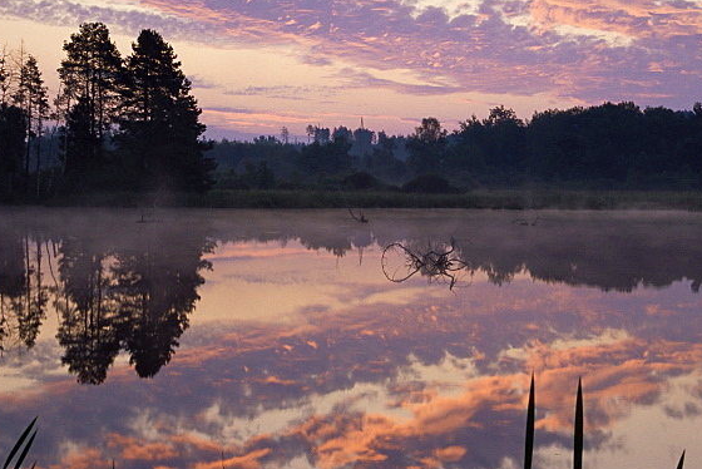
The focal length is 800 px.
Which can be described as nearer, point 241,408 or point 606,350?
point 241,408

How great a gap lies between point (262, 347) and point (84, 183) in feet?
138

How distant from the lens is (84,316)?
12344mm

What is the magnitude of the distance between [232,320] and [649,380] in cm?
608

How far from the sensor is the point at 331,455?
21.0 feet

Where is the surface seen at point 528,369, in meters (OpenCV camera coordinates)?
(2.03, 1.53, 9.17)

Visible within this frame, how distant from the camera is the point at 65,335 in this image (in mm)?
11038

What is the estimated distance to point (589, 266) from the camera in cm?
1936

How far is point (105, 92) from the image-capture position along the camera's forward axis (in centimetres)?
5156

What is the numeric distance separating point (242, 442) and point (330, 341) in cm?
400

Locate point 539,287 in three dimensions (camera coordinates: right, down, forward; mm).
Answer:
(3697, 1039, 15667)

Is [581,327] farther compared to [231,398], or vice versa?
[581,327]

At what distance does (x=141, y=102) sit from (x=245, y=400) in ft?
150

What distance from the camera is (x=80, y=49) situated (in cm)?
5071

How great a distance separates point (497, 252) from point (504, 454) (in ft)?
53.6

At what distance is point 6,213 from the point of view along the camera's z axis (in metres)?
42.0

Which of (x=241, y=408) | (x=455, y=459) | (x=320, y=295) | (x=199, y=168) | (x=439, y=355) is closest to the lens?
(x=455, y=459)

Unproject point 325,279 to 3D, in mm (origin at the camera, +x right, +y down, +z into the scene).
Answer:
(-533, 929, 16928)

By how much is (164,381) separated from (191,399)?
0.77m

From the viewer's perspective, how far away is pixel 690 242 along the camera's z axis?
2725 cm

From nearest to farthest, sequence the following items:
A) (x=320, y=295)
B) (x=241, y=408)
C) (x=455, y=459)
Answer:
(x=455, y=459)
(x=241, y=408)
(x=320, y=295)

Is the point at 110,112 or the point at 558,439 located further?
the point at 110,112

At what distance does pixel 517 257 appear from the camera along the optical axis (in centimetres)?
2122
